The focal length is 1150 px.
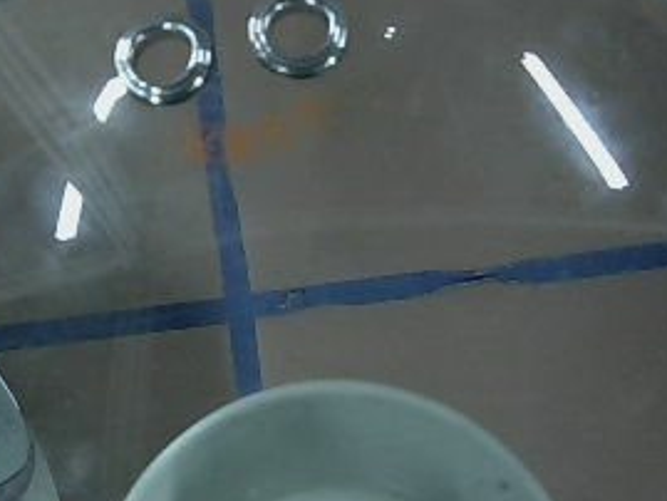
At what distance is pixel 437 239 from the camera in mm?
428

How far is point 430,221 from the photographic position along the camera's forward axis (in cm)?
42.6

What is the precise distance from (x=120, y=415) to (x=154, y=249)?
65mm

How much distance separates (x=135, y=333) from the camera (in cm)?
42.9

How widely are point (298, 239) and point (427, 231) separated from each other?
4.8 cm

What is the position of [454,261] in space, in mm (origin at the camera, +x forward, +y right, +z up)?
(431, 45, -4)

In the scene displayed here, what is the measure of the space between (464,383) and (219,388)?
0.302 ft

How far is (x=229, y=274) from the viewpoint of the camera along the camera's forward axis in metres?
0.430

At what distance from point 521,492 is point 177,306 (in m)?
0.289

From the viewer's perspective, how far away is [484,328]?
43.6 centimetres

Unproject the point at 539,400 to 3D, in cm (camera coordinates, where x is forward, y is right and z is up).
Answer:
(43.9, 7.7, -5.6)

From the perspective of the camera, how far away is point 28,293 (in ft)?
1.397

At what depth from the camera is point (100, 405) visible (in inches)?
16.90

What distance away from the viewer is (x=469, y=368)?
1.433 ft

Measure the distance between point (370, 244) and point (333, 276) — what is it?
1.9 cm

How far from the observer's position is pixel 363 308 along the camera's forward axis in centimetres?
43.3

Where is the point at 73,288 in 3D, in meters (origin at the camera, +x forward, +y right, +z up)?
(0.413, -0.095, -0.014)

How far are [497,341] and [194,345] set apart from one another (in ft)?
0.372
